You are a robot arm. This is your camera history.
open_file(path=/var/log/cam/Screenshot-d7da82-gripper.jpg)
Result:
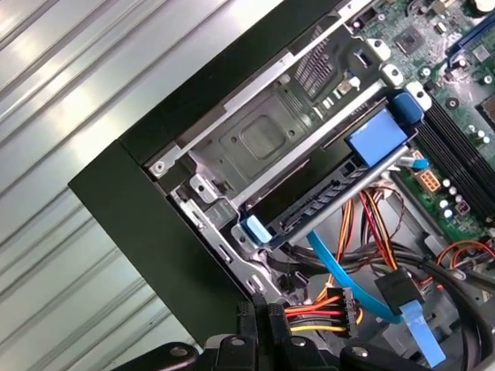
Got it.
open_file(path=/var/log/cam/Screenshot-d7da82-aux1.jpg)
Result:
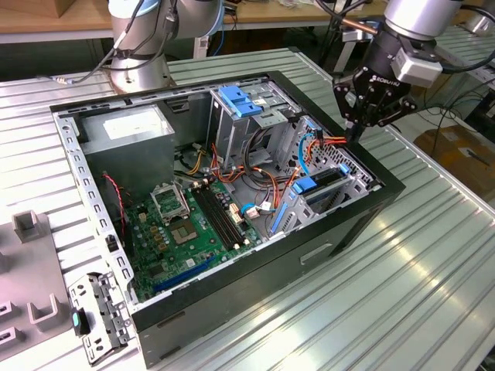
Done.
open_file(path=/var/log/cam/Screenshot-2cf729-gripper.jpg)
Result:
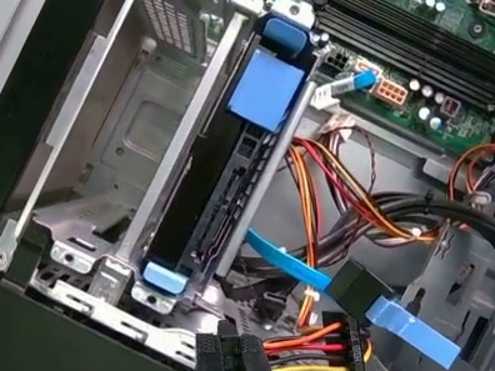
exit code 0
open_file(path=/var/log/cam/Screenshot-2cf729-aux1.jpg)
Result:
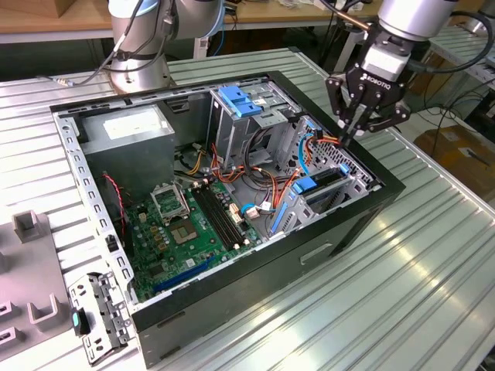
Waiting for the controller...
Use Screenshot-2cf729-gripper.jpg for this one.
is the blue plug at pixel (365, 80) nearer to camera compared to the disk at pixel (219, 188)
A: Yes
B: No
B
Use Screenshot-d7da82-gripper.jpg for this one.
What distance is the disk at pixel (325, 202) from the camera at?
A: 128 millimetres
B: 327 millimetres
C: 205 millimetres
C
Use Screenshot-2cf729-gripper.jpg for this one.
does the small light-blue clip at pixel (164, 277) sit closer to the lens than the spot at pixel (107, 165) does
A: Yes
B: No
A
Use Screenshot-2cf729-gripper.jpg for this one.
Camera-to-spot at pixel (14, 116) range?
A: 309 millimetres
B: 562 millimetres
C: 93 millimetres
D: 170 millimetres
D
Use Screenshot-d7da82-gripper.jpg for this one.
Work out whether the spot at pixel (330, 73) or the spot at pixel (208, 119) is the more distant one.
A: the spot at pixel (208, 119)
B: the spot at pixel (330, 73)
B
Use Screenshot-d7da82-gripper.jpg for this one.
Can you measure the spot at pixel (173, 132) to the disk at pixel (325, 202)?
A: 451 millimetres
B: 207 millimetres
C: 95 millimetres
C
